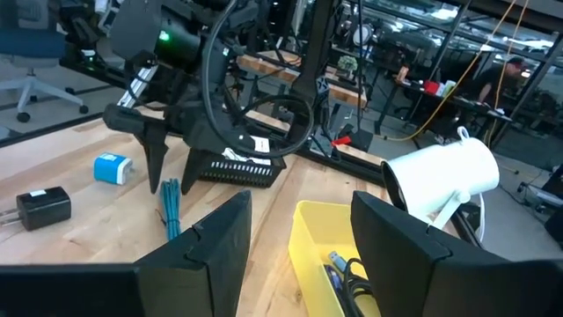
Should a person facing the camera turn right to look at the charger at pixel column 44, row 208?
Yes.

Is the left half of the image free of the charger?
No.

